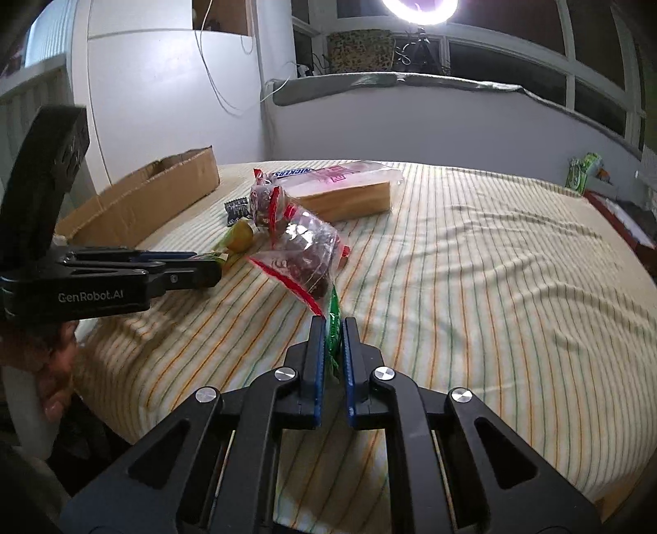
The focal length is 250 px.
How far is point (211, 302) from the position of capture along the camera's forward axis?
0.152m

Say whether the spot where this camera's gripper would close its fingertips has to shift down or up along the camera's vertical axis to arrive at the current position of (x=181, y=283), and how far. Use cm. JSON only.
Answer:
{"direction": "up", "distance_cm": 2.3}

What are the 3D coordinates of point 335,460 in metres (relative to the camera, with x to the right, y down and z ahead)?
(0.002, 0.078, 0.076)

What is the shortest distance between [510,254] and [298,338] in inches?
6.76

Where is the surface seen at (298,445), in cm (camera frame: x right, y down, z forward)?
(-1.2, 7.5, 8.1)

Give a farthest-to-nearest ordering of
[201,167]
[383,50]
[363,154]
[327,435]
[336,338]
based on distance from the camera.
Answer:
[383,50]
[363,154]
[201,167]
[336,338]
[327,435]

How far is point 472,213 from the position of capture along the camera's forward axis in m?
0.223

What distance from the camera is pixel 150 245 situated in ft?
0.736

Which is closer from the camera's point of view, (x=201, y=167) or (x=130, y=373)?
(x=130, y=373)

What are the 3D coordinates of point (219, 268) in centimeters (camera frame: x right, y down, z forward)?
(-7.2, 0.6, 15.7)

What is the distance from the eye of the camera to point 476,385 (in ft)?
0.302

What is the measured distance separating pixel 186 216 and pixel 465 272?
302mm

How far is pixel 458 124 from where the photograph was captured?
59.9 cm

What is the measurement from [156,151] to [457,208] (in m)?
0.558

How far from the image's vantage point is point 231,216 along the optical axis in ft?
0.807

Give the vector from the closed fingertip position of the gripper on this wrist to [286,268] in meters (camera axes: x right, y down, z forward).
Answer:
(-0.024, -0.032, 0.006)

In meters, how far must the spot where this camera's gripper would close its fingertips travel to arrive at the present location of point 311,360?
0.043

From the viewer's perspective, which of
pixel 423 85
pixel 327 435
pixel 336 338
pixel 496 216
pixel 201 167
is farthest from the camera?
pixel 423 85

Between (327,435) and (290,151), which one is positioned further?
(290,151)

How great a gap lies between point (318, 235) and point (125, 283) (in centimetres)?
10.5

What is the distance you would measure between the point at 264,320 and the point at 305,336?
0.027 m

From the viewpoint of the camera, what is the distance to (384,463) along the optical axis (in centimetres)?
7.2

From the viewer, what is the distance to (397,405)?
0.062 m

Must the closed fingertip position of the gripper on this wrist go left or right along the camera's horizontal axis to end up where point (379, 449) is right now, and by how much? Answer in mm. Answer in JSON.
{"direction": "right", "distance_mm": 19}

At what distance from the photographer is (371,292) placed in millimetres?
150

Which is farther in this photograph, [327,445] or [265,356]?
[265,356]

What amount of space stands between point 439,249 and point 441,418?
0.460 ft
